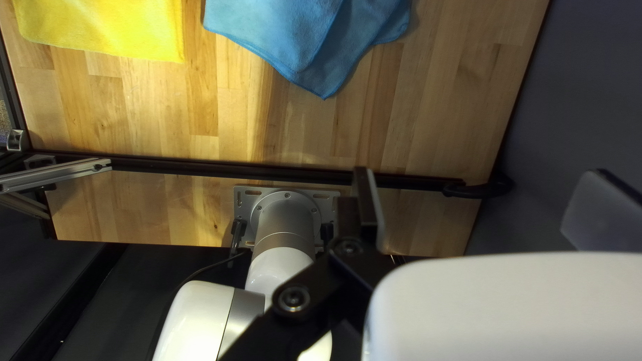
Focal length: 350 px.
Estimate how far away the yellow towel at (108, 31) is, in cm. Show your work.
Actual span ≈ 21.2 cm
Opposite edges: (19, 31), (182, 31)
Apparent span = 182 − 19 = 163 px
Distance = focal length × actual span / apparent span = 350 × 21.2 / 163 = 45.5 cm
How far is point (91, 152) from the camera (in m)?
0.56
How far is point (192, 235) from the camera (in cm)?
64.2
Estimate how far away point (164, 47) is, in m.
0.50
